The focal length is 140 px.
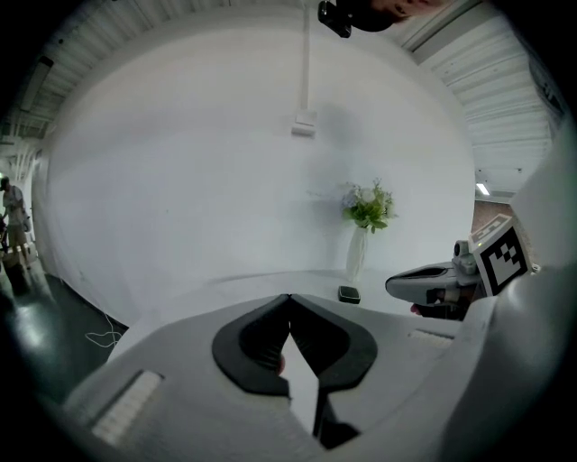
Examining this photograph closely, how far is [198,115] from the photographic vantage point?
0.382m

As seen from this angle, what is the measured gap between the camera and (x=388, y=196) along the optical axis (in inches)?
14.41

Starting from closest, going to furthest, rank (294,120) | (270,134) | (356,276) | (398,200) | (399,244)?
(294,120) → (270,134) → (356,276) → (398,200) → (399,244)

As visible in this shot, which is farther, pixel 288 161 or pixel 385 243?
pixel 385 243

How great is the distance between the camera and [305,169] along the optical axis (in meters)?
0.479

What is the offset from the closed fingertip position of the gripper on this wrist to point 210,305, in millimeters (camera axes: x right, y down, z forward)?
(-213, 147, 196)

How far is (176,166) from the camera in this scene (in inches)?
16.16

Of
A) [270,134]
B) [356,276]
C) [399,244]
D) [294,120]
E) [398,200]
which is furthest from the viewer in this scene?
[399,244]

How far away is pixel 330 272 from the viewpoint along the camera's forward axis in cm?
55.2

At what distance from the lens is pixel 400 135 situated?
496 millimetres

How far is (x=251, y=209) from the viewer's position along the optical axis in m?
0.482

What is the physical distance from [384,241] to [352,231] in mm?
209

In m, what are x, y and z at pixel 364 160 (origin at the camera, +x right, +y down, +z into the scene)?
(0.330, -0.301, 0.500)

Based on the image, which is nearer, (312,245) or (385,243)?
(312,245)

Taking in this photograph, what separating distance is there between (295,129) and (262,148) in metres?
0.135

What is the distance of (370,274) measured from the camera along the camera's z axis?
1.762 feet

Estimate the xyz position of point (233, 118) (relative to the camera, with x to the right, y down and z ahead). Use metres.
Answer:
(-0.203, -0.421, 0.407)

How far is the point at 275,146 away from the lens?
449mm

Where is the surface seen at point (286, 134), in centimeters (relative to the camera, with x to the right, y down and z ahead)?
(-0.6, -35.6, 44.5)

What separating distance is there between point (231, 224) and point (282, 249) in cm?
21.7

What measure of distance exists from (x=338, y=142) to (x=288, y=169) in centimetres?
24.3

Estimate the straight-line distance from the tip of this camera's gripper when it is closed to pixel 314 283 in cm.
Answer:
38.9

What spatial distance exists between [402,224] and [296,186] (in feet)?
1.939

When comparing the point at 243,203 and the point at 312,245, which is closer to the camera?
the point at 243,203

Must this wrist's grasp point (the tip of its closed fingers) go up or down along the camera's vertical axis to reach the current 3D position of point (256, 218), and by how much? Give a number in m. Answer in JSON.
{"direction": "up", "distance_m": 0.096}

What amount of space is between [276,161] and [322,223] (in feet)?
0.954

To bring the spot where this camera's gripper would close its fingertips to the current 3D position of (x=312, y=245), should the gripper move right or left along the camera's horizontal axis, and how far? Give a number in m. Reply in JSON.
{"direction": "right", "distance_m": 0.091}
